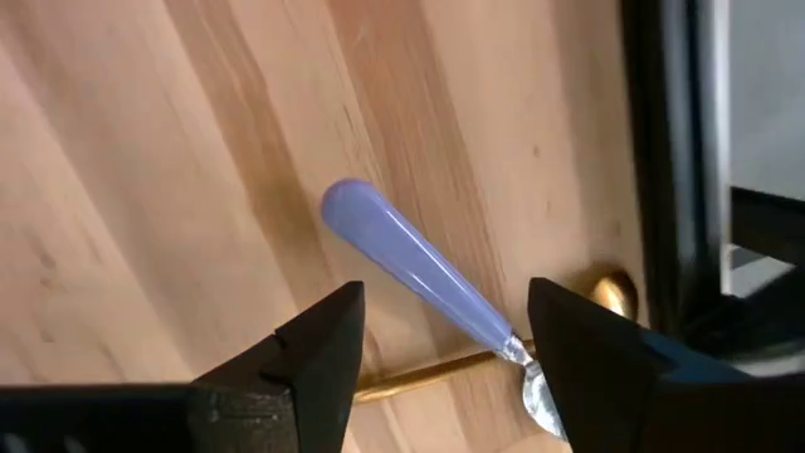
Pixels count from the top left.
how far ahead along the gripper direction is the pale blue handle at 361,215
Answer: 1.0in along the approach axis.
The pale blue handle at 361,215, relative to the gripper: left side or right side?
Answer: For the pale blue handle at 361,215, it's left.
